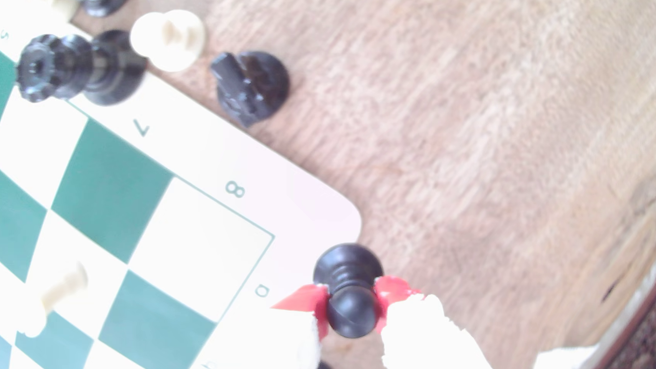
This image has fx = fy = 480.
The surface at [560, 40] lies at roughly 14 cm from the camera.
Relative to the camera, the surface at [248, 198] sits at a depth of 14 cm.
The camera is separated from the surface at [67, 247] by 14 cm.
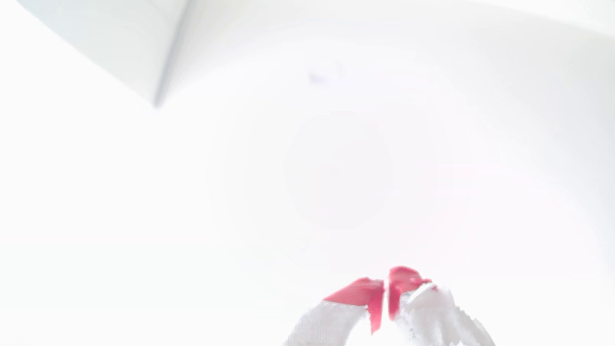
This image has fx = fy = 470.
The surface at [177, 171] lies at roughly 23 cm from the camera.
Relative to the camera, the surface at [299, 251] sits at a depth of 22 cm.
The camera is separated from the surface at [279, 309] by 22 cm.
